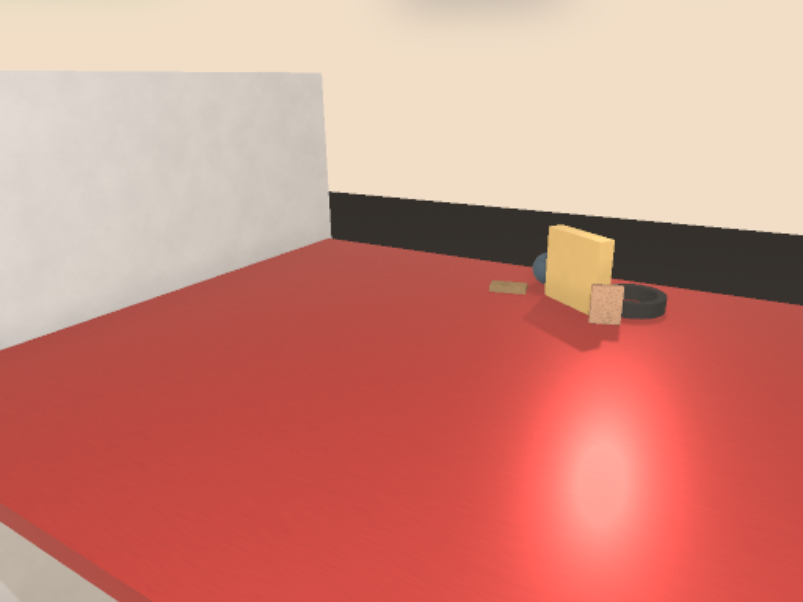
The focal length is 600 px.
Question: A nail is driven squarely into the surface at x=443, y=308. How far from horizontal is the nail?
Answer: about 90°

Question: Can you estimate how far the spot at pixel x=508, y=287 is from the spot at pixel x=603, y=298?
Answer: about 7 inches

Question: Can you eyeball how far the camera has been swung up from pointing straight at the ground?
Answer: about 70°

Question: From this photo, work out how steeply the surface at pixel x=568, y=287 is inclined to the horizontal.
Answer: about 90°

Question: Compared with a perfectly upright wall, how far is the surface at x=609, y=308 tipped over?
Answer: about 0°

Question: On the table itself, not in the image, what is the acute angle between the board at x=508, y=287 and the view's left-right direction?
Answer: about 18°

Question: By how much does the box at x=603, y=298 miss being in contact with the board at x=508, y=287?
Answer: about 6 inches

